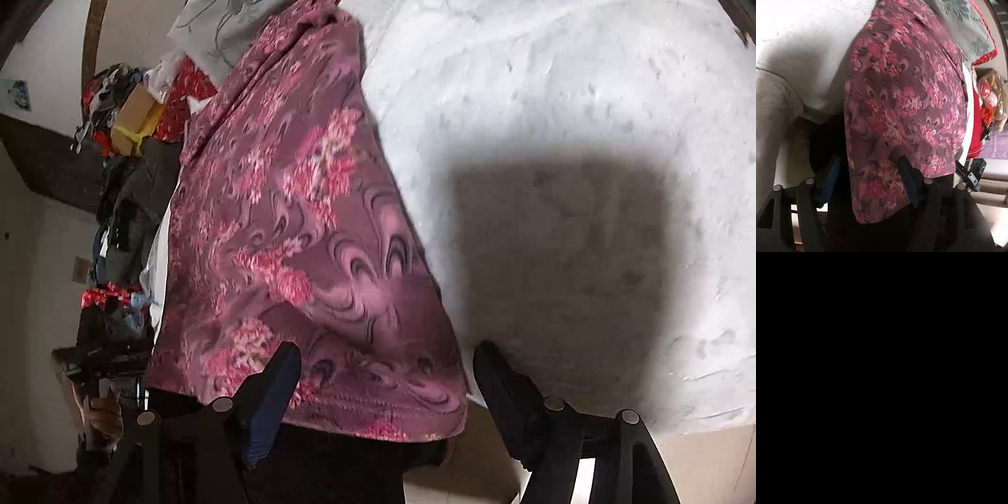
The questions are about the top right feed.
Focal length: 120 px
More than 20 centimeters between the camera and pixel [824, 85]?
Options: No | Yes
=> No
More than 6 centimeters between the camera and pixel [816, 90]?
Options: No | Yes
=> Yes
More than 5 centimeters between the camera and pixel [830, 173]?
Options: Yes | No
=> Yes
